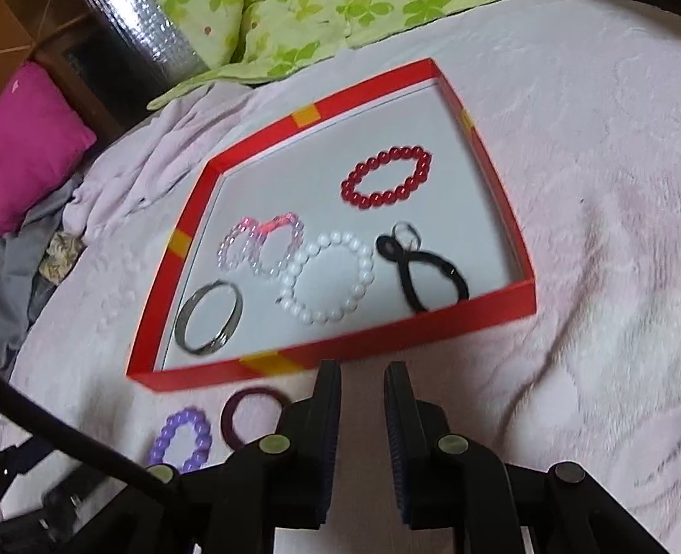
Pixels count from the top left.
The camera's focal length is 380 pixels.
**depth from camera for the surface at x=643, y=175**
approximately 17.8 cm

**Depth-wise, the surface at x=85, y=207 or the surface at x=263, y=377: which comes first?**
the surface at x=263, y=377

**Work out how far the surface at x=598, y=209 is from the camera's viewpoint.**
approximately 18.4 cm

**Any idea how far the surface at x=643, y=175 is from the surface at x=91, y=38?**
approximately 127.0 cm

